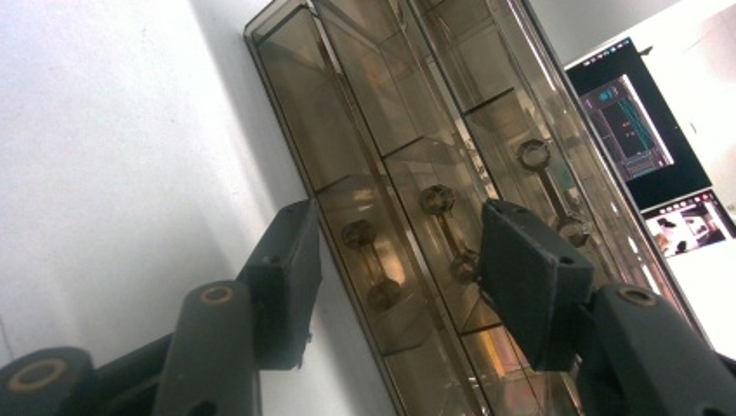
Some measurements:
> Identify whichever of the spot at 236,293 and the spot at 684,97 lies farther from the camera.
The spot at 684,97.
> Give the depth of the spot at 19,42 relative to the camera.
89 millimeters.
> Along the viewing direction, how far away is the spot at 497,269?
91 millimeters.
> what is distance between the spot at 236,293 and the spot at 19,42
83 millimeters.
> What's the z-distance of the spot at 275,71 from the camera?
164 millimeters.
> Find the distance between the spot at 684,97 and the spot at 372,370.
2056 millimeters.
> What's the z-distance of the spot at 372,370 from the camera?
151 millimeters.
